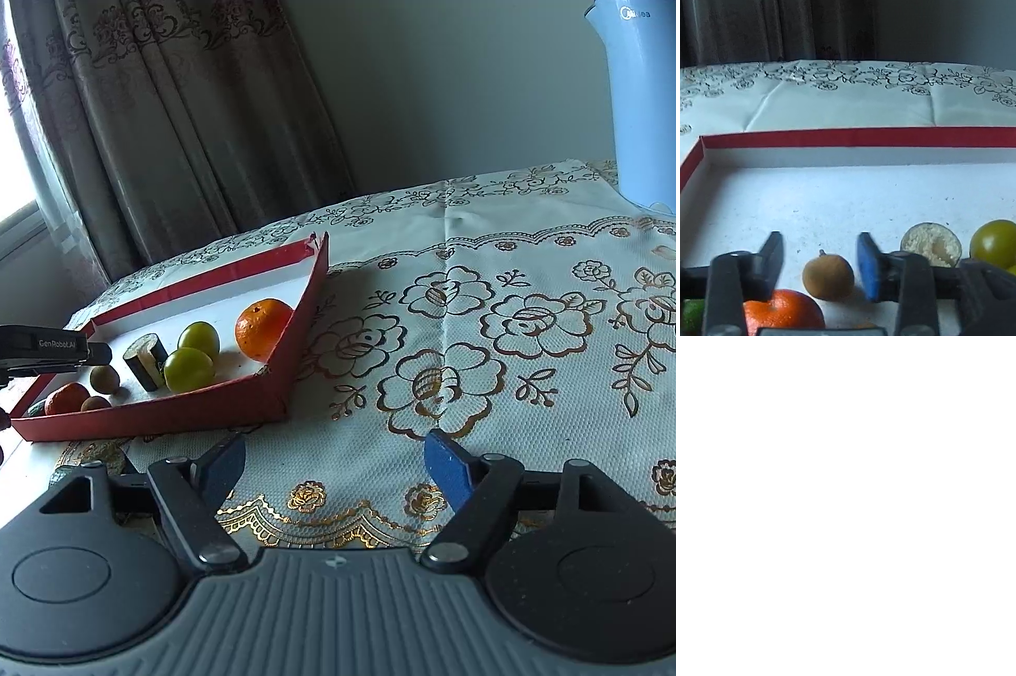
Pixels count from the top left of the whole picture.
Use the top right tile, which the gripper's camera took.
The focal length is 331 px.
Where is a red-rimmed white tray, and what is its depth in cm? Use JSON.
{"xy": [875, 136], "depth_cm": 26.9}
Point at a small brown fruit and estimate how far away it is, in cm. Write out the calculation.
Position in the image: (827, 274)
Edges: (802, 269), (854, 285)
Size in the image = √((854 − 802)² + (285 − 269)²) = 54 px
Physical size ≈ 3.0 cm
Distance from the camera = focal length × physical size / size in the image = 331 × 3.0 / 54 = 18.4 cm
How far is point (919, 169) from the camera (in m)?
0.270
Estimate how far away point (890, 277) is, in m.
0.097
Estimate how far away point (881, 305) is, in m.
0.175
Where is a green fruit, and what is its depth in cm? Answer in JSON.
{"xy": [692, 313], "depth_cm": 14.4}
